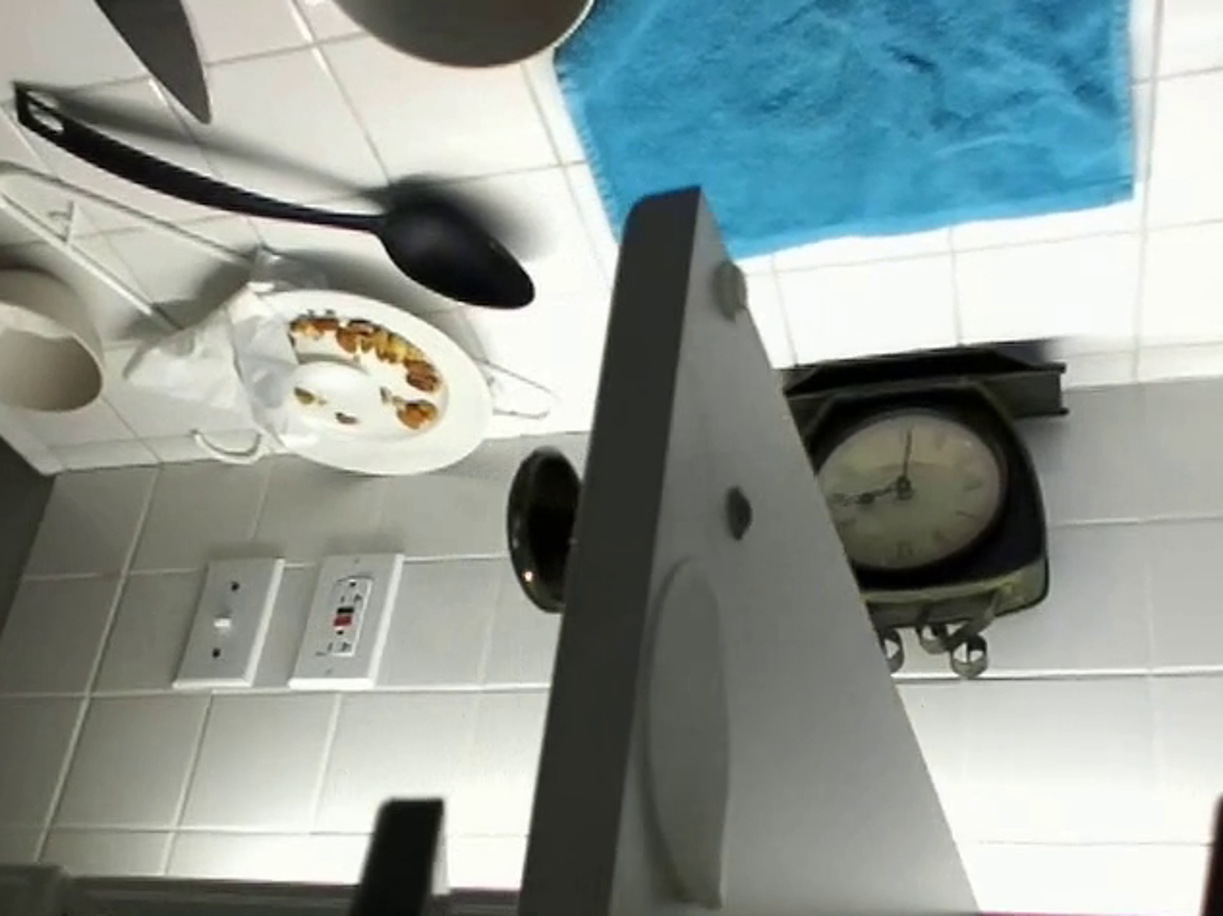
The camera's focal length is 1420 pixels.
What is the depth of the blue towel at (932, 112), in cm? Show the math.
Physical size ~ 30.7 cm
Edge pixels: (572, 112), (1129, 112)
Size in pixels = 1129 - 572 = 557 px
Distance = focal length * physical size / size in pixels = 1420 * 30.7 / 557 = 78.3 cm
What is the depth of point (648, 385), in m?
0.221
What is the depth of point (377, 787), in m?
1.021
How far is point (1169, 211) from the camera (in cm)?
84.4
